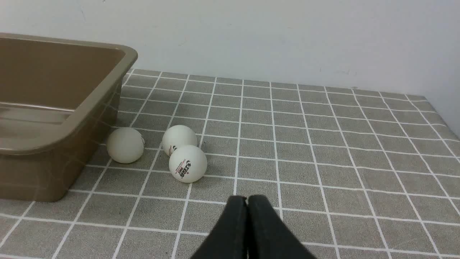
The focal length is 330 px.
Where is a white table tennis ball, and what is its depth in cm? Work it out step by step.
Position in the image: (187, 159)
Opposite edges: (169, 170), (206, 157)
Span in the image = sqrt((206 - 169)^2 + (170 - 157)^2) = 39 px
Actual span: about 4.0 cm
Depth = focal length * actual span / span in the image = 330 * 4.0 / 39 = 33.8 cm
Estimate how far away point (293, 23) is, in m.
0.526
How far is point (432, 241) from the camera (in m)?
0.310
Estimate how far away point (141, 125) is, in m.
0.434
